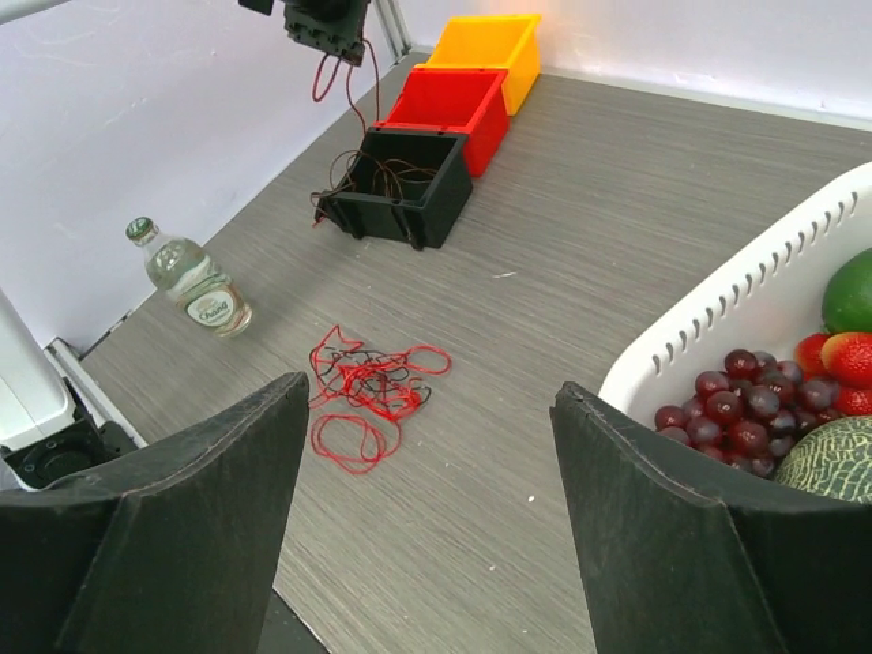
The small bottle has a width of 0.06m.
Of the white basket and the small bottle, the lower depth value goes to the white basket.
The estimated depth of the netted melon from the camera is 0.29m.
